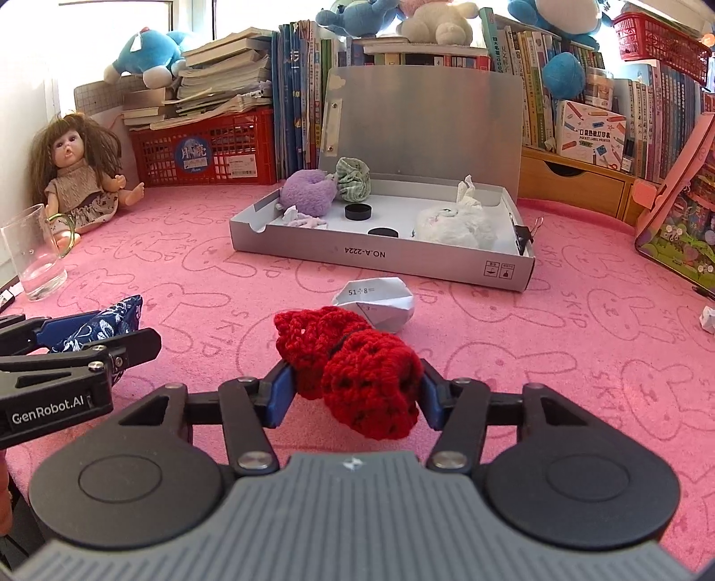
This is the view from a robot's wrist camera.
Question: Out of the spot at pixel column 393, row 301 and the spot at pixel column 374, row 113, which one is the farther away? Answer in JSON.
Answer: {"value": "spot at pixel column 374, row 113"}

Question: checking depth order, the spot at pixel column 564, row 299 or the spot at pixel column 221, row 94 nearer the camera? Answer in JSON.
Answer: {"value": "spot at pixel column 564, row 299"}

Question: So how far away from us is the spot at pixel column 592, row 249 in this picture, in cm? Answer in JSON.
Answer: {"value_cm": 35.6}

